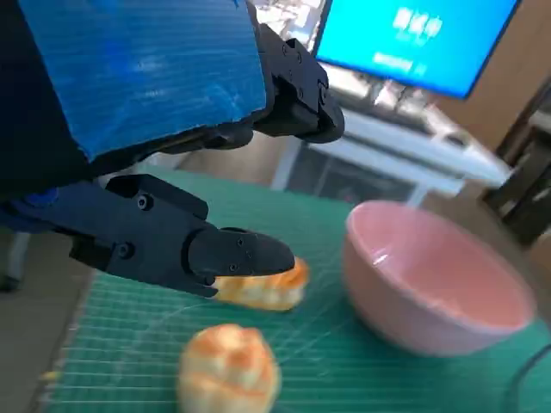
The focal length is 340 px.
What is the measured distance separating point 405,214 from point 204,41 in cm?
40.9

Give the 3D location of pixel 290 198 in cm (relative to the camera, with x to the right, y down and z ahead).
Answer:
(2.7, -1.7, 56.2)

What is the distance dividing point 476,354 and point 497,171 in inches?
32.15

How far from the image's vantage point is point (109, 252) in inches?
3.03

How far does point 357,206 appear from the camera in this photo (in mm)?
392

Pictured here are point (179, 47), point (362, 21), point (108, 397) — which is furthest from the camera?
point (362, 21)

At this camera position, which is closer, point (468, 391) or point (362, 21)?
point (468, 391)

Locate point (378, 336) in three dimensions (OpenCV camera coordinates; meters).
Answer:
(0.110, 0.136, 0.356)

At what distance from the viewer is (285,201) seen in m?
0.544

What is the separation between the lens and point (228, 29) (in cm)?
6.8

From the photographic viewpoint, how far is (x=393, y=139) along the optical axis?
1000mm

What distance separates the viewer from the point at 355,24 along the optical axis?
37.69 inches

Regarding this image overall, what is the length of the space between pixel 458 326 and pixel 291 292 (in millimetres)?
146

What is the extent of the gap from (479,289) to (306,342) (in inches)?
8.13

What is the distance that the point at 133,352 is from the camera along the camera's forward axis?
0.260 m

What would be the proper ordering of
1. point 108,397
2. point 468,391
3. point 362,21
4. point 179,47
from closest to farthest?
point 179,47 < point 108,397 < point 468,391 < point 362,21

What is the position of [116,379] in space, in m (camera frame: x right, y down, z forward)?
(-0.113, 0.123, 0.239)

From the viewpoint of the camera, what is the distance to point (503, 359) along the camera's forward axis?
390mm

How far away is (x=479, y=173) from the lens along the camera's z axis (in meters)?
1.021

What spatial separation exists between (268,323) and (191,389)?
0.386ft

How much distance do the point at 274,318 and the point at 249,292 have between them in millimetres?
39

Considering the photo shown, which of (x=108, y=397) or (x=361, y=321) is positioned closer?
(x=108, y=397)
